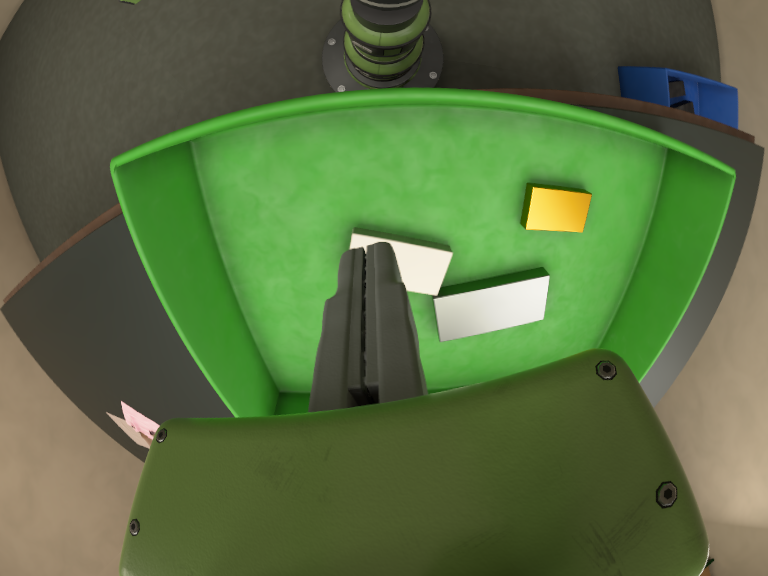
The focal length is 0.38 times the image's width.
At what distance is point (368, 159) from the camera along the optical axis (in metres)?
0.32

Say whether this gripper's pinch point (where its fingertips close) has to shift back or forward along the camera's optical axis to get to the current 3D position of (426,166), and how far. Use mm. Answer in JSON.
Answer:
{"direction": "forward", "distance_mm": 178}

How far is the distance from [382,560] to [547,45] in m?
1.37

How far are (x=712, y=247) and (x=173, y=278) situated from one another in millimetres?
703

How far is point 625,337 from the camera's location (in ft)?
1.42

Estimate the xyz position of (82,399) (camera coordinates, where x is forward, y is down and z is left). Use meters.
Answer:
(0.775, 0.521, 1.408)

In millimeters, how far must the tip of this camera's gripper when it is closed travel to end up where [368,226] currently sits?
230

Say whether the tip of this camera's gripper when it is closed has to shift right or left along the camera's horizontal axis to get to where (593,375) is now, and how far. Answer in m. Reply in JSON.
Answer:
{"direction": "right", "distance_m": 0.042}

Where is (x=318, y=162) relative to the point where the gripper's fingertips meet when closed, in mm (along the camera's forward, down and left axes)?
(173, -127, 71)

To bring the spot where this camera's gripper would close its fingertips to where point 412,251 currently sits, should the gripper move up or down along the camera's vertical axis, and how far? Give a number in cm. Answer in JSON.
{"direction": "up", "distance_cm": 2.5}

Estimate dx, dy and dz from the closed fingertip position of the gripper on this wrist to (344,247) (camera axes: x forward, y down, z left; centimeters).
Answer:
(23.9, -3.3, 4.6)

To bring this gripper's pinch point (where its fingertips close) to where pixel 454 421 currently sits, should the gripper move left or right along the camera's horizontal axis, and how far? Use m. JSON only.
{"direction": "right", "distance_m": 0.017}

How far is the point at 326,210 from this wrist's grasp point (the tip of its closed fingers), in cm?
23.1

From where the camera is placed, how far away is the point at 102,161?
90.8 centimetres

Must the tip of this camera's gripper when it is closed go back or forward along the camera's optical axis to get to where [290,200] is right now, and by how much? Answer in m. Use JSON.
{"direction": "forward", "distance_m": 0.199}

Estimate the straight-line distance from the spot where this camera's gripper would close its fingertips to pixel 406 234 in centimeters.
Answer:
23.7

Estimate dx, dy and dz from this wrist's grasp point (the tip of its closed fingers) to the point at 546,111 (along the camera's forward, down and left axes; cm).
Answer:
(2.1, -10.9, -12.5)

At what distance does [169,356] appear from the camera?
536 mm

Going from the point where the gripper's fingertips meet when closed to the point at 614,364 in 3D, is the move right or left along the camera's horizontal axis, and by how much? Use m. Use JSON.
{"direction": "right", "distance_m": 0.047}

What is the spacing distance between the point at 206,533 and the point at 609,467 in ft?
0.21
